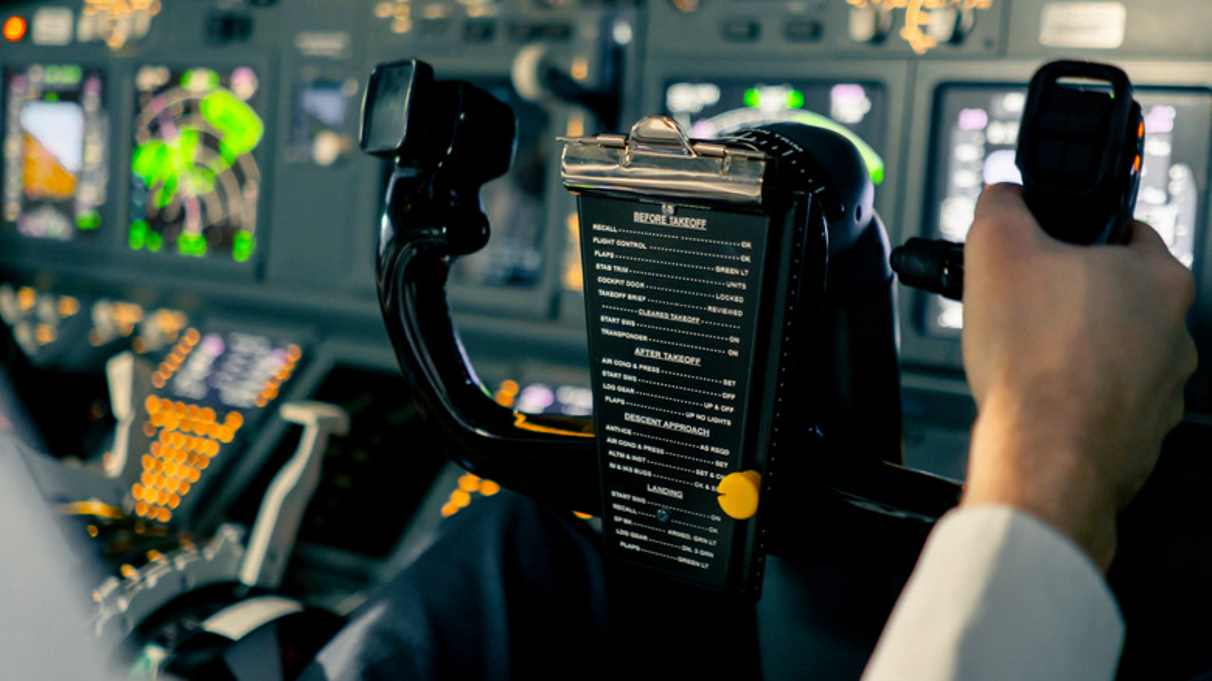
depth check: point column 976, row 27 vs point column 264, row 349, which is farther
point column 264, row 349
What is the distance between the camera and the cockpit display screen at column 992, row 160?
1.25 m
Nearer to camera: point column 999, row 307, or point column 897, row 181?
point column 999, row 307
